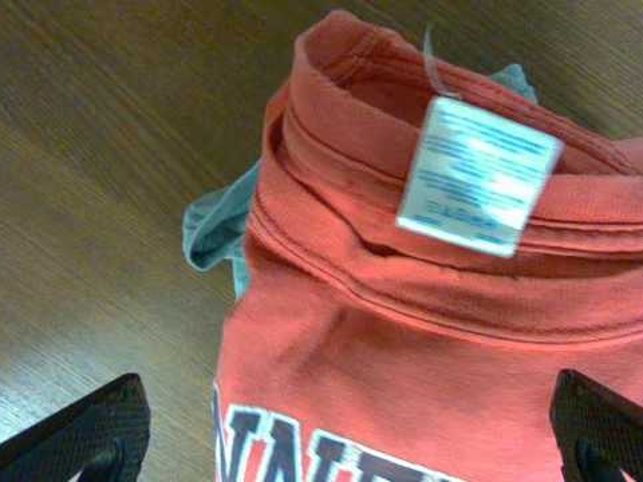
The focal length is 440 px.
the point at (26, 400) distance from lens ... 29.2 centimetres
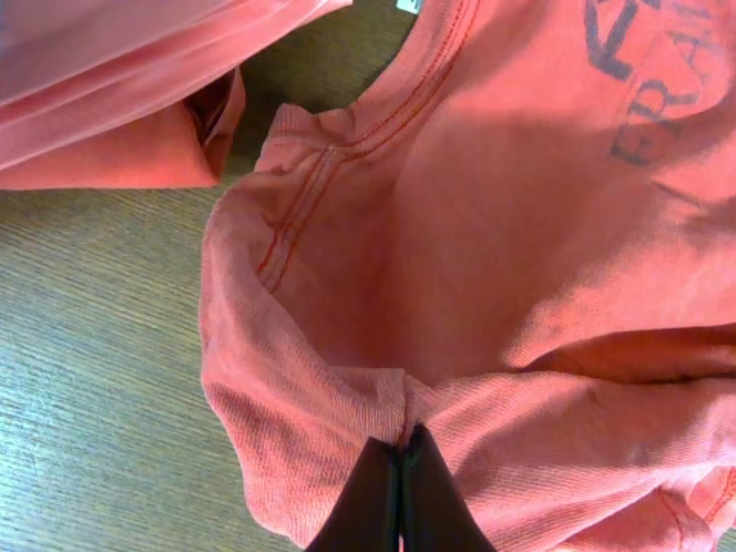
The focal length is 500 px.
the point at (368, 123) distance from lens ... 19.4 centimetres
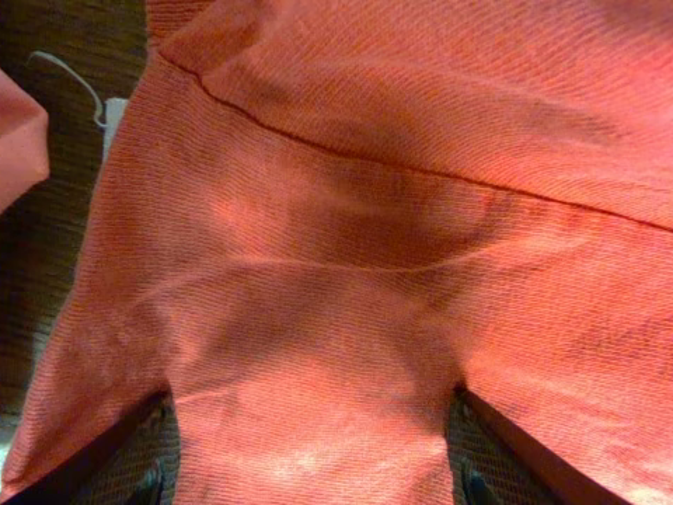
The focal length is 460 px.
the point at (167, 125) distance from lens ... 8.4 centimetres
